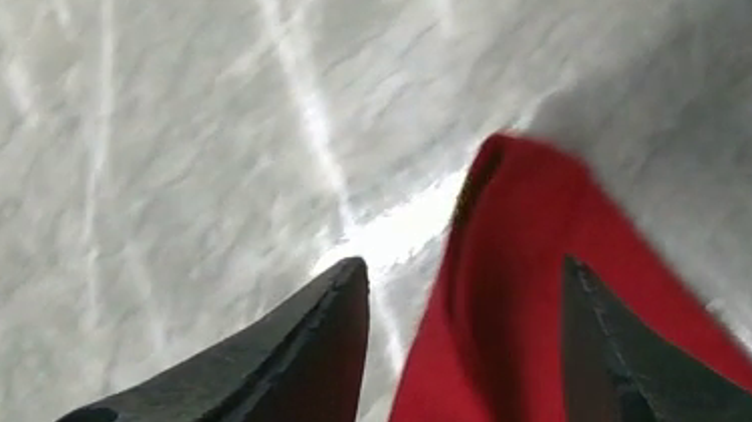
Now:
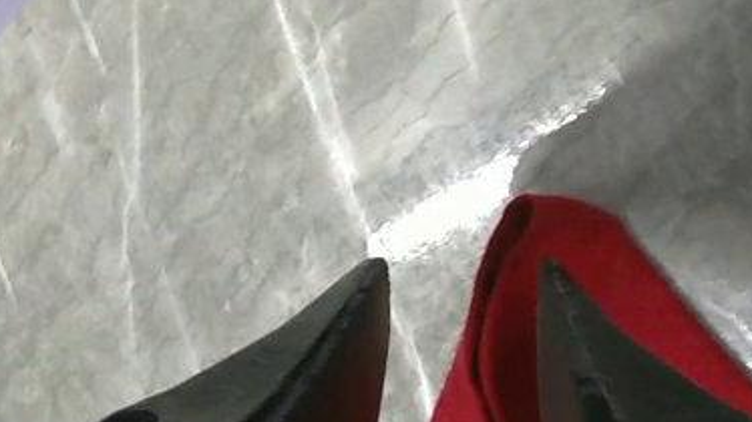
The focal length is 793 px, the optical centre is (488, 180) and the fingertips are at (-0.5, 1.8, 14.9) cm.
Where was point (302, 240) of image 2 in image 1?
[273, 200]
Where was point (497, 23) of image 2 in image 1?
out of view
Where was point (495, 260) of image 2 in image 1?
[470, 197]
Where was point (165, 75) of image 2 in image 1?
[138, 39]
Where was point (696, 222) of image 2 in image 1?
[657, 163]
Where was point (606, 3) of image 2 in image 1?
out of view
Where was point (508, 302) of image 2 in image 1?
[486, 236]
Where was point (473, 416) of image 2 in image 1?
[446, 360]
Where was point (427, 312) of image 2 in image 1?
[397, 268]
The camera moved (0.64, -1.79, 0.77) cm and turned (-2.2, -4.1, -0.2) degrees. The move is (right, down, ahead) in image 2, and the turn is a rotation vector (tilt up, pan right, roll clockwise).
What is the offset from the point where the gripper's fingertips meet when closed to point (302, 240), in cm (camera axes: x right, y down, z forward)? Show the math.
In image 1: (273, 200)
Lens distortion: small
Corrected for the turn = (273, 200) rotated by (2.2, 4.1, 0.2) degrees = (333, 169)
Parallax in y = 169 - 240 = -71 px
Pixels from centre = 169 - 180 = -11 px
Depth = (focal length * move down - pixels from centre * move ahead) / parallax = (793 * (-1.79) - (-11) * 0.77) / (-71) = (-1419.47 - (-8.47)) / (-71) = -1411 / (-71) = 19.9 cm
Right of the camera = (x - centre x) * depth / focal length = (302 - 488) * 19.9 / 793 = -4.7 cm
Down from the camera = (y - centre y) * depth / focal length = (240 - 180) * 19.9 / 793 = 1.5 cm
Offset = (right, down, depth) - fingertips = (-4.7, 1.5, 19.9) - (-0.5, 1.8, 14.9) = (-4.2, -0.3, 5.0) cm
Is that point where the fingertips would close? no
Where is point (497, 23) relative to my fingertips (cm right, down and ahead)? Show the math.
In image 1: out of view, so can't triangulate
Estimated depth ~ 16.2 cm
Right of the camera = (x - centre x) * depth / focal length = (497 - 488) * 16.2 / 793 = 0.2 cm
Down from the camera = (y - centre y) * depth / focal length = (23 - 180) * 16.2 / 793 = -3.2 cm
Offset = (right, down, depth) - fingertips = (0.2, -3.2, 16.2) - (-0.5, 1.8, 14.9) = (0.7, -5.0, 1.3) cm
Is that point where the fingertips would close? no
